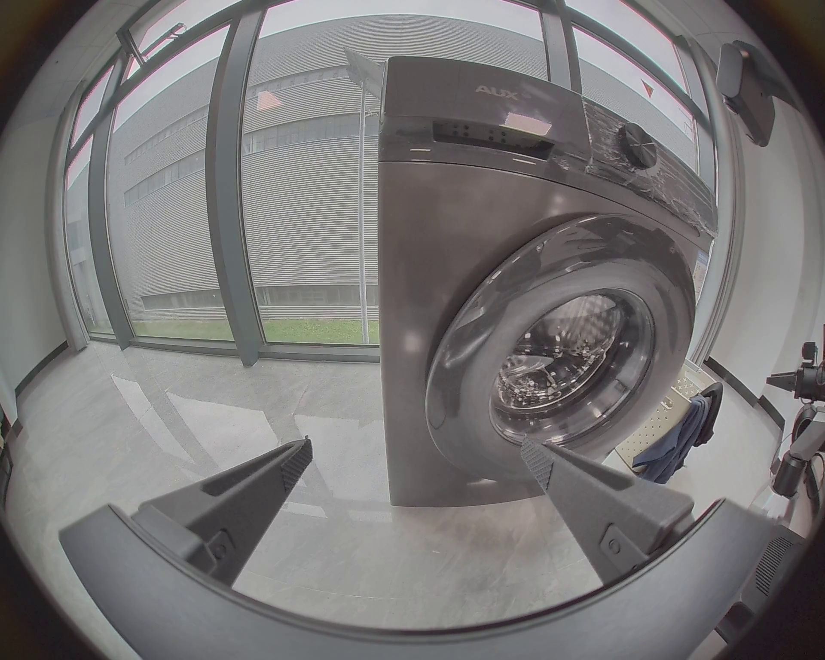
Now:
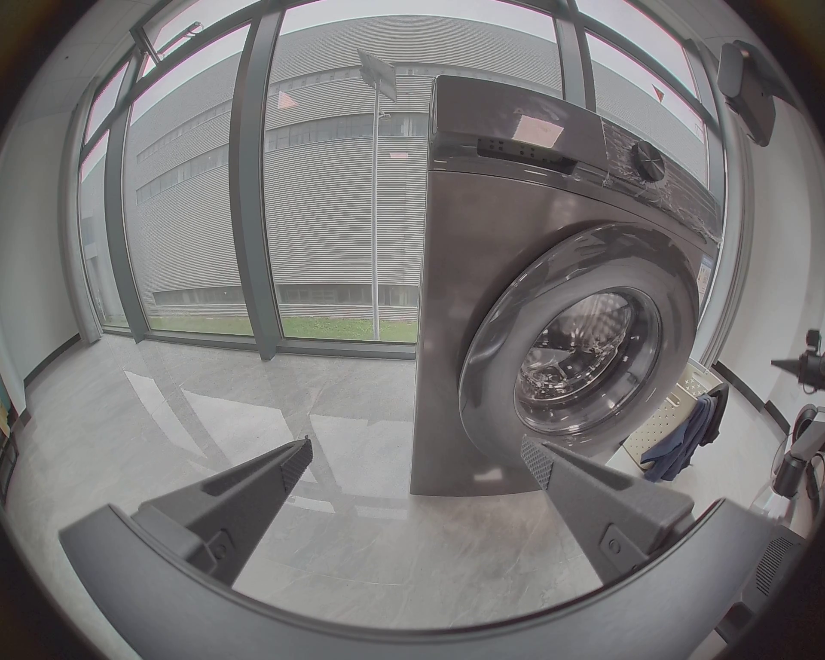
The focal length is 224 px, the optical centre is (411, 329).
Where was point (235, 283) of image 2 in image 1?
[218, 287]
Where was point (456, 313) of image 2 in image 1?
[421, 313]
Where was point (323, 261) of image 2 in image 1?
[309, 263]
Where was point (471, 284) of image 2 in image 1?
[437, 283]
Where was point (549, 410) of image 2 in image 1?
[529, 419]
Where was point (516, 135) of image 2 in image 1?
[483, 118]
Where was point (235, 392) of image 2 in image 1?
[220, 396]
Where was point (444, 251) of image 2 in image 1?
[405, 247]
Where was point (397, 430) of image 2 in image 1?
[380, 436]
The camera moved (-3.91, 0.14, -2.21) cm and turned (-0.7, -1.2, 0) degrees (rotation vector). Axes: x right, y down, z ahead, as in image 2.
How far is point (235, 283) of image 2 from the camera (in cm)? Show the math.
Match in image 1: (218, 287)
Lens distortion: too large to triangulate
Depth ≈ 100.6 cm
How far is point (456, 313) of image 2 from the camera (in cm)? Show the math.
Match in image 1: (421, 313)
Lens distortion: small
With the camera's turn undone = (421, 313) rotated by (0.7, 1.2, 0) degrees = (426, 310)
Parallax in x = 426 - 456 = -30 px
Pixels from centre = 426 - 411 = 15 px
Depth = (focal length · move right - pixels from centre · move ahead) / parallax = (224 · (-3.91) - 15 · (-2.21)) / (-30) = (-875.84 - (-33.15)) / (-30) = -842.69 / (-30) = 28.1 cm
